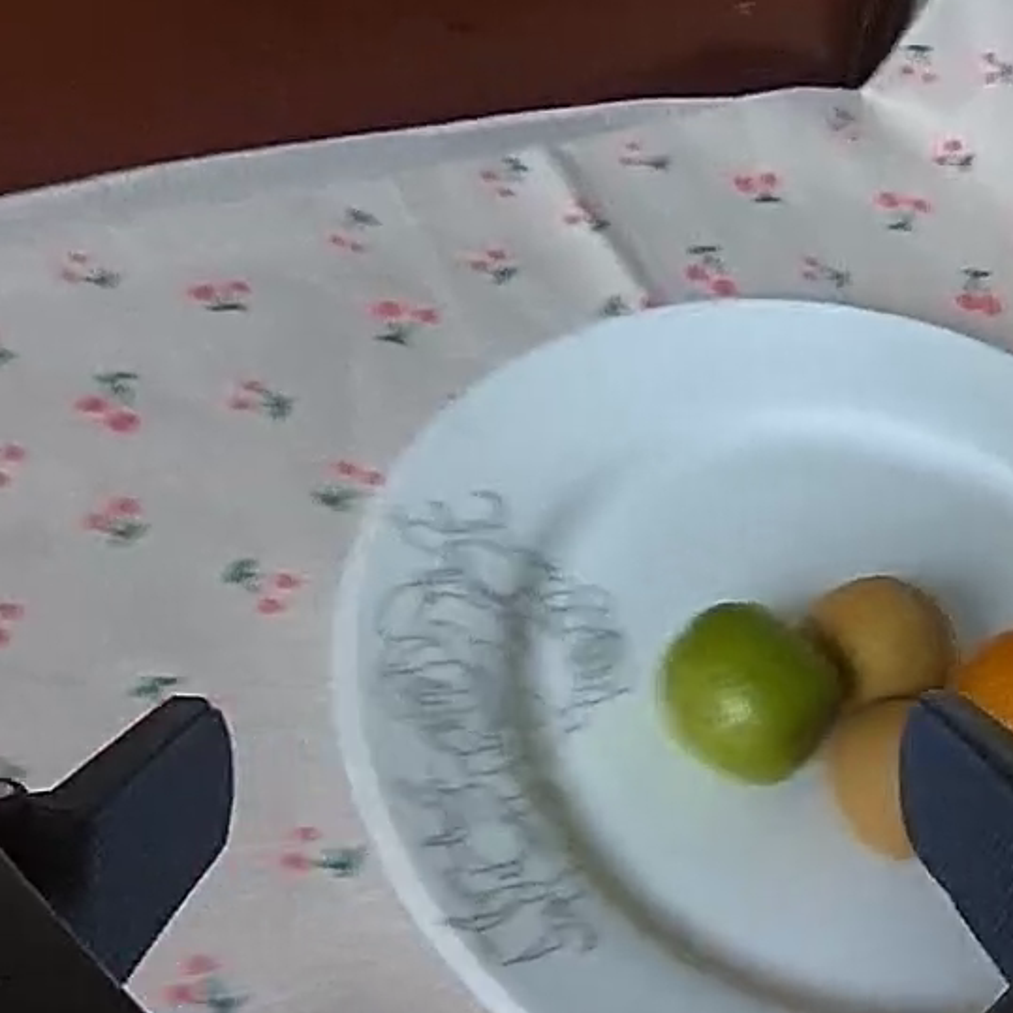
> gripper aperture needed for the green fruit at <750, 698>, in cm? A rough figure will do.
3 centimetres
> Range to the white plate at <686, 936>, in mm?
224 millimetres
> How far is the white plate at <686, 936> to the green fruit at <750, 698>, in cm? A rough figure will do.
4 centimetres
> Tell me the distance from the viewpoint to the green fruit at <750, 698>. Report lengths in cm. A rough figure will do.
23 centimetres
